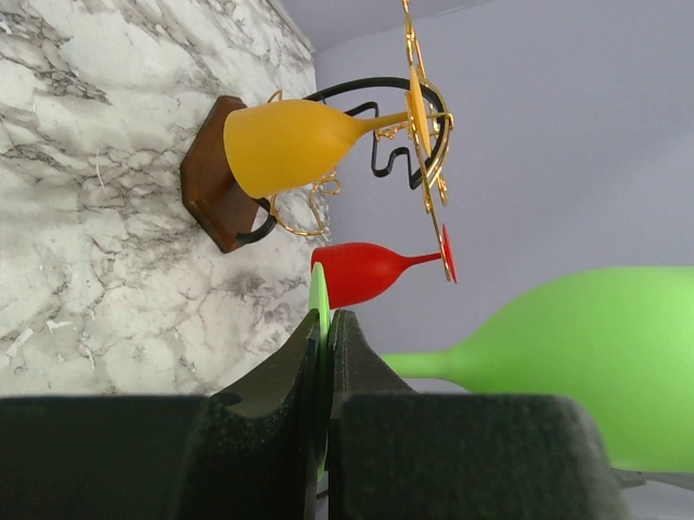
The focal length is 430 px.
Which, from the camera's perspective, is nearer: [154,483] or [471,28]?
[154,483]

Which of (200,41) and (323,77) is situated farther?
(323,77)

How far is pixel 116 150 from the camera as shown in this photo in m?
0.395

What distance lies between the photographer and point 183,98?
0.495 m

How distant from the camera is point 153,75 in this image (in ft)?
1.483

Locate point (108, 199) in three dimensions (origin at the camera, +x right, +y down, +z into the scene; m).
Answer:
(-0.218, -0.059, 0.380)

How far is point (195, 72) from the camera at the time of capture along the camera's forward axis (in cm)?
52.4

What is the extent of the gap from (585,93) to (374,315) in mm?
595

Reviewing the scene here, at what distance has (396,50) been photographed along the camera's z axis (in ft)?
3.033

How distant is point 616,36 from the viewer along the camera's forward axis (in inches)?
30.69

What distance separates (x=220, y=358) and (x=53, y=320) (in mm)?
210

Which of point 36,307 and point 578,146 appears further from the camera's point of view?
point 578,146

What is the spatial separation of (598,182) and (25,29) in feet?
2.764

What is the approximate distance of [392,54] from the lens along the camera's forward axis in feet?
3.041

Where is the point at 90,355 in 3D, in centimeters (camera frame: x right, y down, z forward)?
(-21.4, 7.4, 34.5)

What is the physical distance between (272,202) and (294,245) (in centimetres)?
26.1

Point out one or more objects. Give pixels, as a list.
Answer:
- gold wine glass rack (211, 179)

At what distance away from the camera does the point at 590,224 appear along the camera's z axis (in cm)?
78.2
